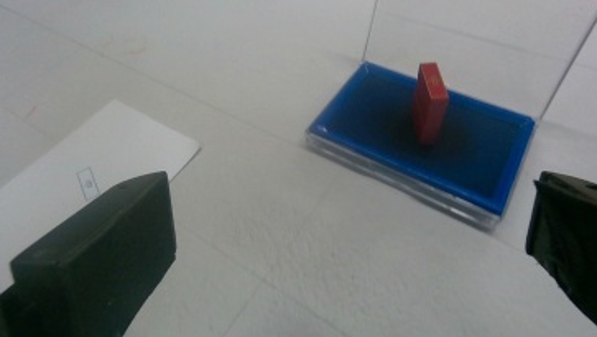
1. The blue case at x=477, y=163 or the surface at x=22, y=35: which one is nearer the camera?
the blue case at x=477, y=163
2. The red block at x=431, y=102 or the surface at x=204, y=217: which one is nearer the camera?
the red block at x=431, y=102
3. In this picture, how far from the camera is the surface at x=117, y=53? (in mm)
355 millimetres
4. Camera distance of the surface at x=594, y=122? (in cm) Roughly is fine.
25 centimetres
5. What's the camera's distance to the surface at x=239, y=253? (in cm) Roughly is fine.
22 centimetres
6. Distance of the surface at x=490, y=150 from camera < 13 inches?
yes
